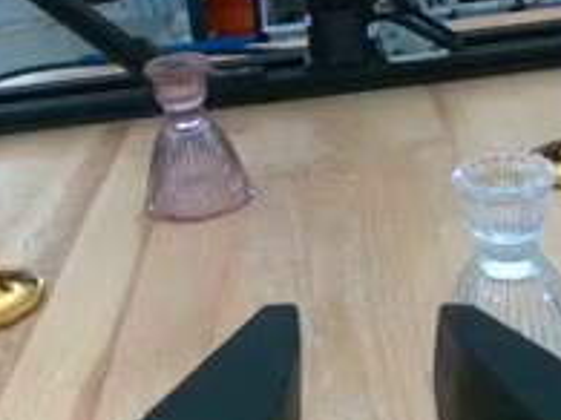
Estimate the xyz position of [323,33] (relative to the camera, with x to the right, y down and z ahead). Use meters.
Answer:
(0.034, -0.139, 0.725)

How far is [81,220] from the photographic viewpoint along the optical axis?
0.58 meters

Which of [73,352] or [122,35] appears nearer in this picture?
[73,352]

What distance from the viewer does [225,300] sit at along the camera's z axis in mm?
471

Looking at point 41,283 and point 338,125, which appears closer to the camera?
point 41,283

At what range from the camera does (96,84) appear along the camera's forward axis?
790 millimetres

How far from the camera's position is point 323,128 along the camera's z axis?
0.68 meters

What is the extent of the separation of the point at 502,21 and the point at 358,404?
1.749ft

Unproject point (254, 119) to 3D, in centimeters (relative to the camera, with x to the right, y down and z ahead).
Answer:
(-2.0, -7.0, 71.3)

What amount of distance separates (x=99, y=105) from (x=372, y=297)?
0.37 meters

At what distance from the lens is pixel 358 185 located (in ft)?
1.89

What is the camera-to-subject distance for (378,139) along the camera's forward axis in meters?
0.64

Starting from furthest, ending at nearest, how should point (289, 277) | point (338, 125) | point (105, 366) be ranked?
point (338, 125) > point (289, 277) > point (105, 366)

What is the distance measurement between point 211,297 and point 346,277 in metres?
0.07

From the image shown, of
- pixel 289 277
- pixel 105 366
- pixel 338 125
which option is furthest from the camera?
pixel 338 125

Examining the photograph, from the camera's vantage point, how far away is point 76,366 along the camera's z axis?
17.09 inches

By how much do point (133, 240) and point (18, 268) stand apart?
2.78 inches

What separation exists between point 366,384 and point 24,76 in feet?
1.93

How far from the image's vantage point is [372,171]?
595 mm

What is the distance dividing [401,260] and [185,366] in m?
0.13

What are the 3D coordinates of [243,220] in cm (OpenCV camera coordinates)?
(-2.2, 0.6, 55.3)

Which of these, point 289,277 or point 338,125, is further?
point 338,125

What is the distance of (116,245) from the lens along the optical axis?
1.783 ft
